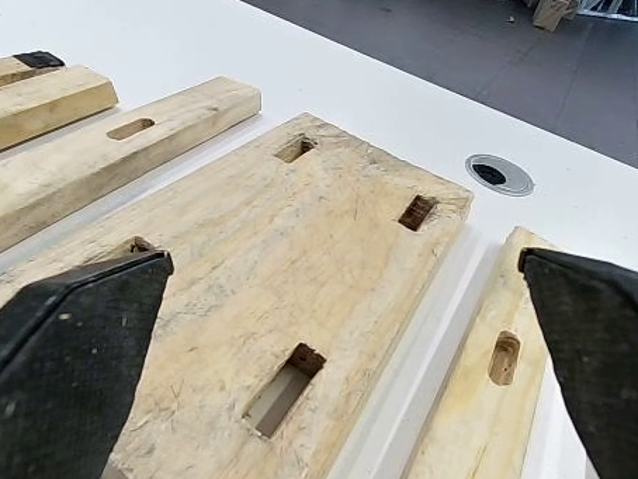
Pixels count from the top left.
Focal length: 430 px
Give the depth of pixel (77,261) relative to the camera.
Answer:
roughly 18.4 centimeters
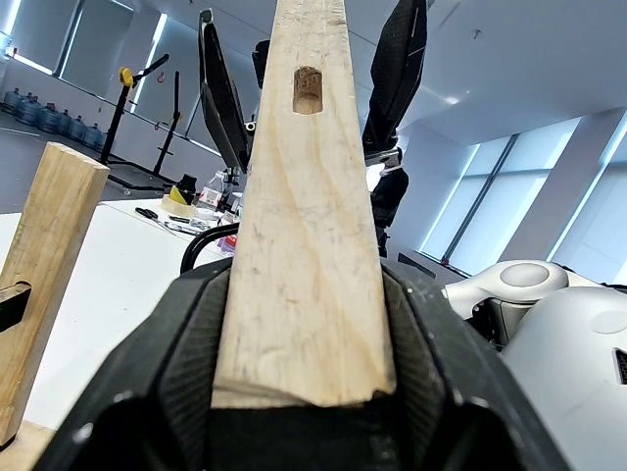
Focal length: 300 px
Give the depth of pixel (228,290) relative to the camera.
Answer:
roughly 7.5 centimeters
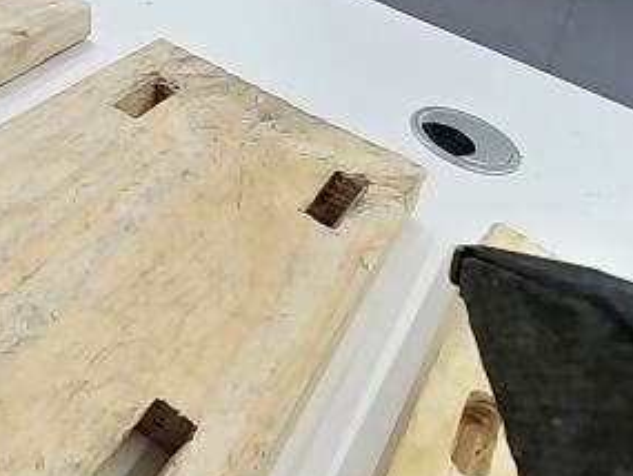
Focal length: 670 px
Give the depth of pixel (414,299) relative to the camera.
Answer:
roughly 27.3 centimeters
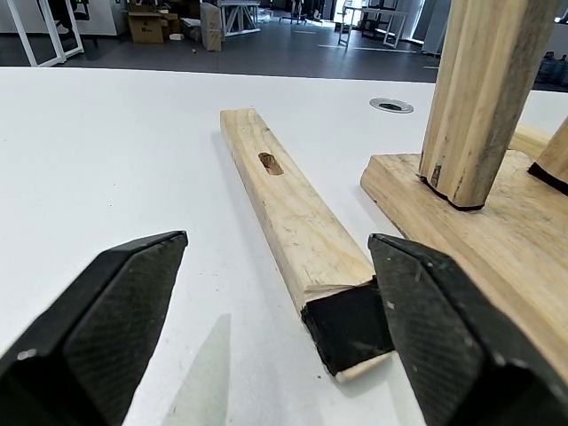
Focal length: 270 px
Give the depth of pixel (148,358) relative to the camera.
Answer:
roughly 7.4 centimeters
